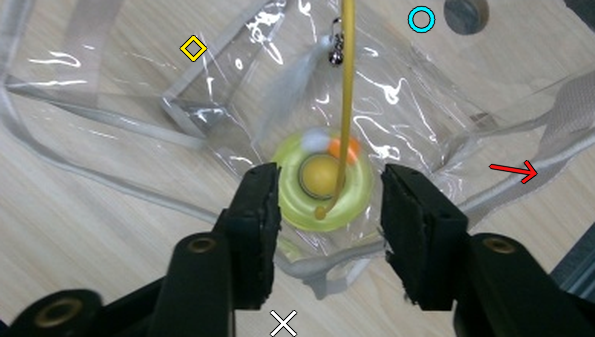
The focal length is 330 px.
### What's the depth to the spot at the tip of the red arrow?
126 mm.

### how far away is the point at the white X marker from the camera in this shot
316 mm.

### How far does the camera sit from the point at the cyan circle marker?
331 mm.

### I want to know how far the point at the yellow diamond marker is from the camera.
311 mm.

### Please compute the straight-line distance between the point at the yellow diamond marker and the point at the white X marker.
274 mm.

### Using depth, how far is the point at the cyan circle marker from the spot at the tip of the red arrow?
257 mm.

